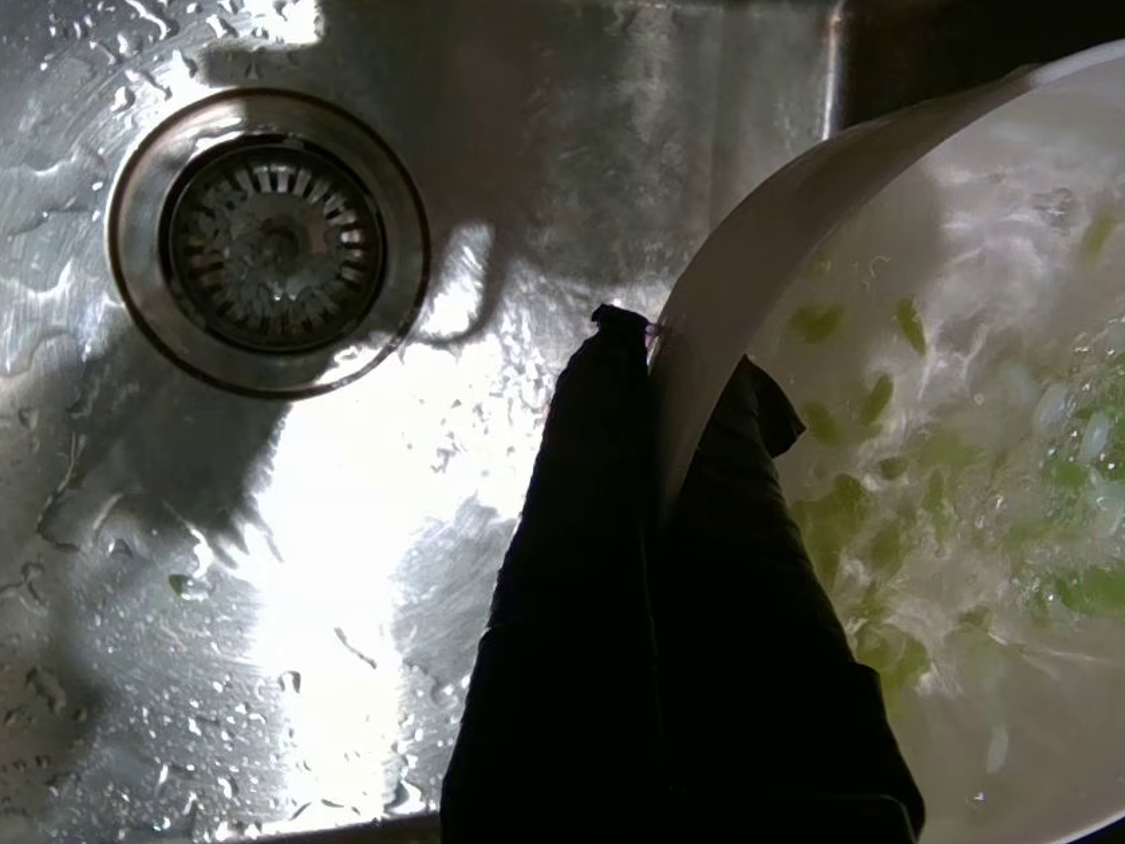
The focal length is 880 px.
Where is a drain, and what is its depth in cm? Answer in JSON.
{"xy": [269, 227], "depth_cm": 32.5}
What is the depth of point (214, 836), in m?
0.392
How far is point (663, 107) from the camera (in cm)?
35.3
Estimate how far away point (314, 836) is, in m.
0.409
